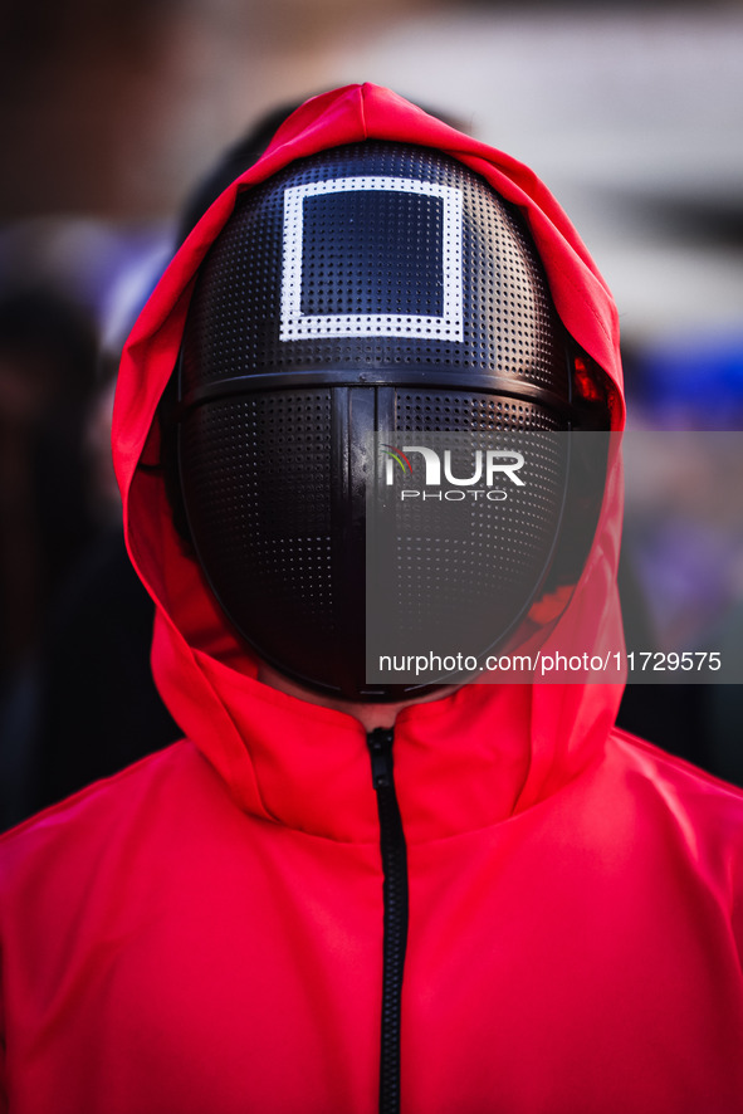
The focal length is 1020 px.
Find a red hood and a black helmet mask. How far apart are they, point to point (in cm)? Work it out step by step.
Red hood: at (220, 675), depth ≈ 48.2 cm
Black helmet mask: at (350, 367), depth ≈ 45.4 cm
Difference across the image ≈ 15.3 cm
Depth difference = 48.2 − 45.4 = 2.8 cm
Distance = √(difference across the image² + depth difference²) = √(15.3² + 2.8²) = 15.6 cm
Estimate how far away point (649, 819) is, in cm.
47.3
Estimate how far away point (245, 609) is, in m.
0.48
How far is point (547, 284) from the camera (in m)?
0.50
